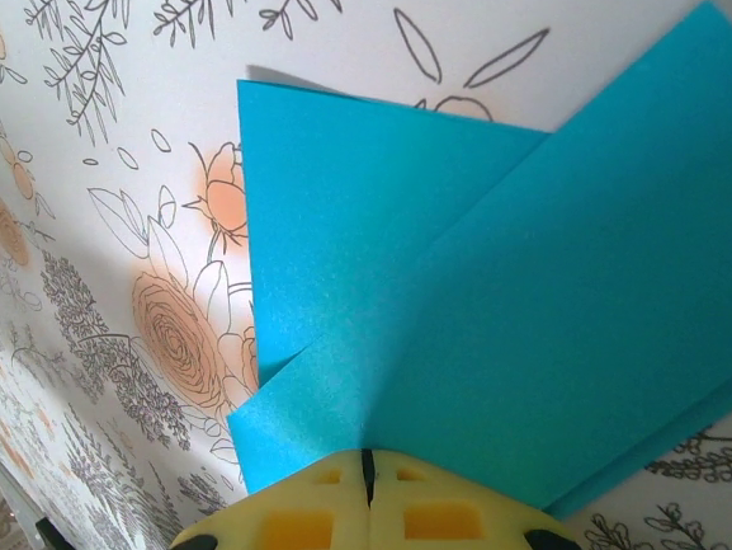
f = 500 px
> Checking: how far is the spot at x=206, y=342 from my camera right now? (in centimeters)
11.7 cm
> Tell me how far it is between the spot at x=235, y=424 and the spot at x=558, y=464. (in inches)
3.1 in
